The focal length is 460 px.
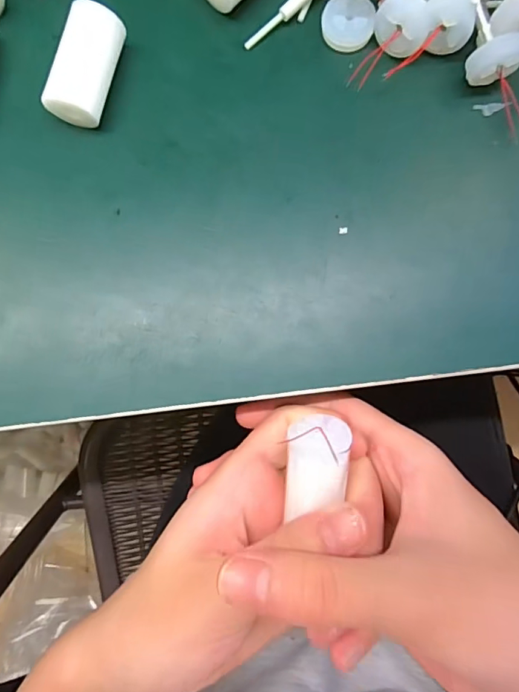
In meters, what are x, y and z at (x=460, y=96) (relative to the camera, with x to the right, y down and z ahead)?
(0.080, -0.099, 0.183)

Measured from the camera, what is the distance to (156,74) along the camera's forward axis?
0.601ft

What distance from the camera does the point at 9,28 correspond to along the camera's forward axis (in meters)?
0.19

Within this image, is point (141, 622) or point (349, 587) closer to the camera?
point (349, 587)

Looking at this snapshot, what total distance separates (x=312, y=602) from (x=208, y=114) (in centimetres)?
17.4

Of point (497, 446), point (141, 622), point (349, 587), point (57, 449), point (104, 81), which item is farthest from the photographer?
point (57, 449)

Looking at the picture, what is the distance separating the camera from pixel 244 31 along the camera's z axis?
18.6 cm

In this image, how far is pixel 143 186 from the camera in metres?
0.18

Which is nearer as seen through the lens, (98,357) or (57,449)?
(98,357)

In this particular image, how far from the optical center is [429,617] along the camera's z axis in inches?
5.01

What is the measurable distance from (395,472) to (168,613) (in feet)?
0.29

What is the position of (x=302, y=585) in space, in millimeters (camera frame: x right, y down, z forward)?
(11, 63, 123)

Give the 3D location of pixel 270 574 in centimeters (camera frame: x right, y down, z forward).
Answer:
(0.3, 6.3, 12.7)

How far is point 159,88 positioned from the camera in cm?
18.3

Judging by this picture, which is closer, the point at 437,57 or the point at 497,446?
the point at 437,57

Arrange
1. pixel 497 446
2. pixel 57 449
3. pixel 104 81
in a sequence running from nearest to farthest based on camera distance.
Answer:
pixel 104 81 → pixel 497 446 → pixel 57 449

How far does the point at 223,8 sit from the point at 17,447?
2.222 ft

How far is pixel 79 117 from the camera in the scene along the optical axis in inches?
6.86

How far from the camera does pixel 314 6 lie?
187 millimetres

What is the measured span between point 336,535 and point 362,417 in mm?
56

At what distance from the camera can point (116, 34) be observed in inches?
6.86

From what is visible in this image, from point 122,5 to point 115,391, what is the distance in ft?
0.52

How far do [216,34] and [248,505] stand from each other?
185 mm
